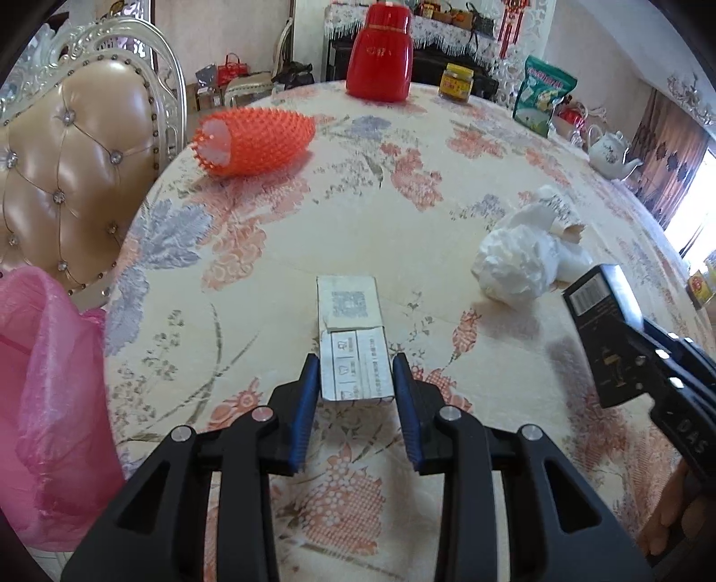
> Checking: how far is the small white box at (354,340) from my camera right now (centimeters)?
12
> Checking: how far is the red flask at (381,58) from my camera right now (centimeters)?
39
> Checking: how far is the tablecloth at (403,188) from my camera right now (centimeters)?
26
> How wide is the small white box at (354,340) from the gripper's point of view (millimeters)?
30
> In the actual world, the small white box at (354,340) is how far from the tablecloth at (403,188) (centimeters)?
19
